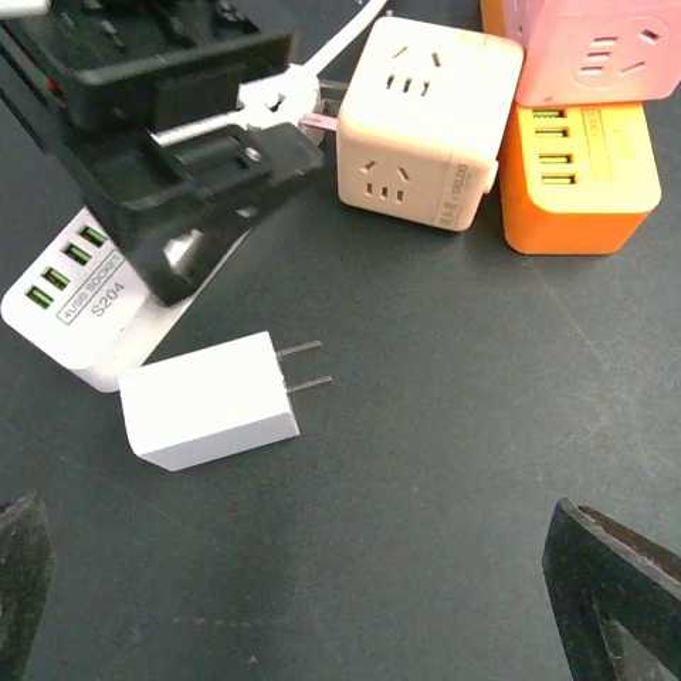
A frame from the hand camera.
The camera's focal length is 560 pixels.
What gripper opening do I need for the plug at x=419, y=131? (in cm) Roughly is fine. 6 centimetres
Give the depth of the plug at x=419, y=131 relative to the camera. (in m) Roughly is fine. 0.19 metres
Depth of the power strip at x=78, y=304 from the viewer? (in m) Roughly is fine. 0.21 metres
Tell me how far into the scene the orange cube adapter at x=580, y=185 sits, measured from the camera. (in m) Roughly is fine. 0.21 metres
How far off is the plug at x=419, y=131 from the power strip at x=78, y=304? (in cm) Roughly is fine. 14 centimetres
